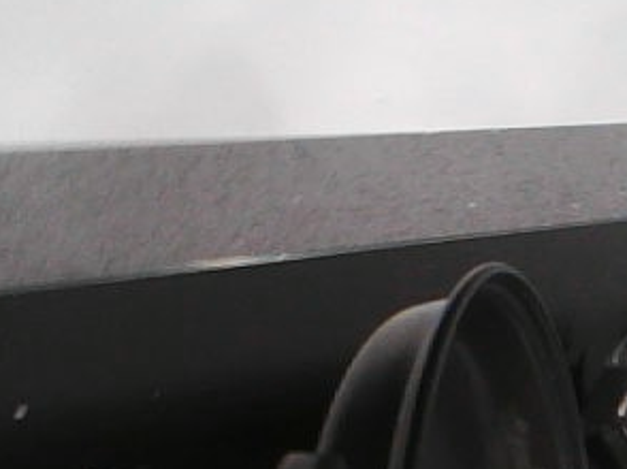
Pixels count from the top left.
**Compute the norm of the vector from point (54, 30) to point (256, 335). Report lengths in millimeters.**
174

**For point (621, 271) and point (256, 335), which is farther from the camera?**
point (621, 271)

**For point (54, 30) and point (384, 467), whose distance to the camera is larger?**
point (54, 30)

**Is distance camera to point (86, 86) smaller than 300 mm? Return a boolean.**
False

